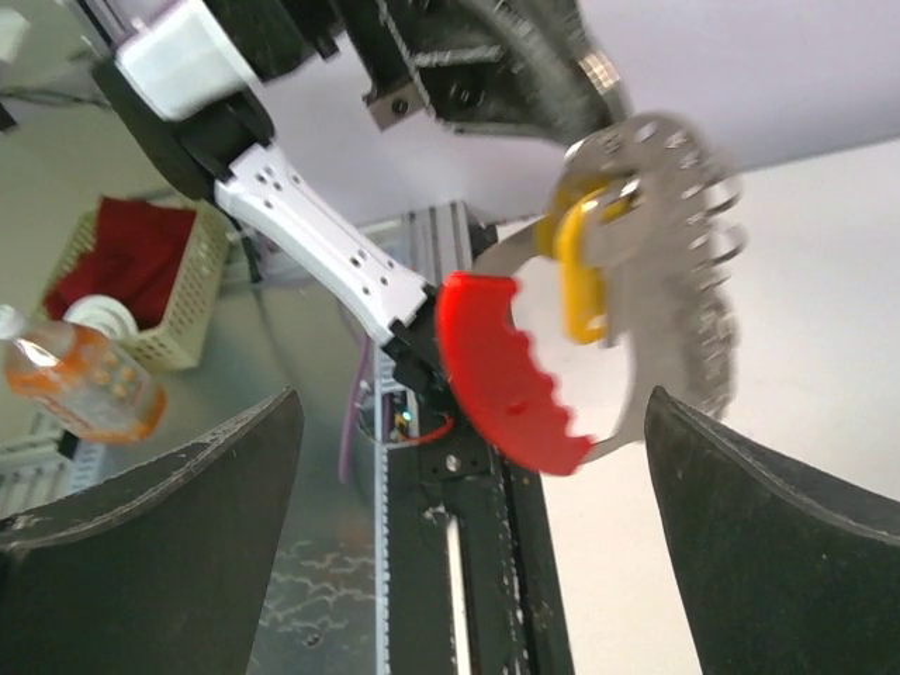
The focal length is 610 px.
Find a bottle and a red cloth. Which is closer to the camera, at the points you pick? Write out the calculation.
Bottle: at (68, 371), depth ~ 59.5 cm
Red cloth: at (127, 270), depth ~ 81.5 cm
Comparison: 59.5 < 81.5
Closer: bottle
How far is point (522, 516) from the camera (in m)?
0.57
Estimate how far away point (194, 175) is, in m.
0.48
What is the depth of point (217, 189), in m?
0.50
